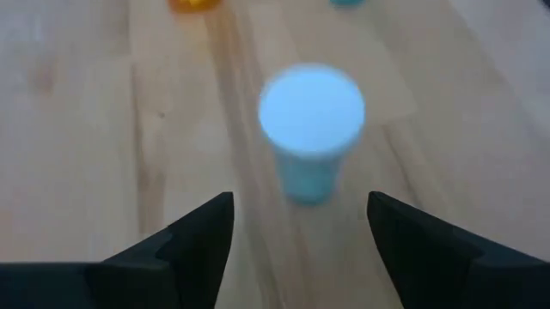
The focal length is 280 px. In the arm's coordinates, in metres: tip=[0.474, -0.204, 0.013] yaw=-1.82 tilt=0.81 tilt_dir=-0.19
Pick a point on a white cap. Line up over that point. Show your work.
White cap: pixel (312, 104)
Spot straight below the gripper: (303, 205)
Offset right in the picture ≈ 0.002 m
Offset up in the picture ≈ 0.013 m
Picture right, in the arm's axes = (cos(yaw), sin(yaw)) = (cos(-1.82), sin(-1.82)) = (-0.247, -0.969)
Picture up, in the arm's axes = (-sin(yaw), cos(yaw)) = (0.969, -0.247)
Move = offset right × picture right + offset up × picture up = 0.002 × (-0.247, -0.969) + 0.013 × (0.969, -0.247) = (0.012, -0.005) m
Target = tip + move = (0.474, -0.204) + (0.012, -0.005) = (0.486, -0.209) m
Length of the move = √(0.012² + (-0.005)²) = 0.013 m
Lined up already (within 0.02 m)? 0.013 < 0.02, so yes
